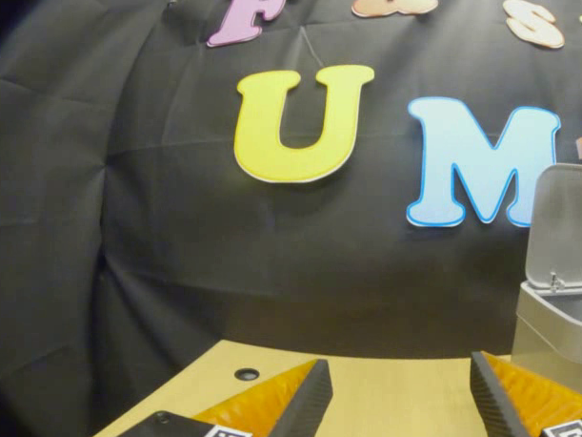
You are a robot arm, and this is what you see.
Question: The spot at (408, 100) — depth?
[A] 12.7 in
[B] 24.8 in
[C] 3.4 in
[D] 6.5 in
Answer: B

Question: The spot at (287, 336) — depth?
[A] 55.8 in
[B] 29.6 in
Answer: B

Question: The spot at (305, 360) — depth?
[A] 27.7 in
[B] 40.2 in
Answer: A

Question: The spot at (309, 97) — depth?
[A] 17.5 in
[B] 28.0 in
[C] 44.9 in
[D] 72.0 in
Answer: B

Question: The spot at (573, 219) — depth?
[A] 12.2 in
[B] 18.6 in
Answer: A

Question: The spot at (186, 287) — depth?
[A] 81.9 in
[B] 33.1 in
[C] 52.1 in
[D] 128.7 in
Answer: B

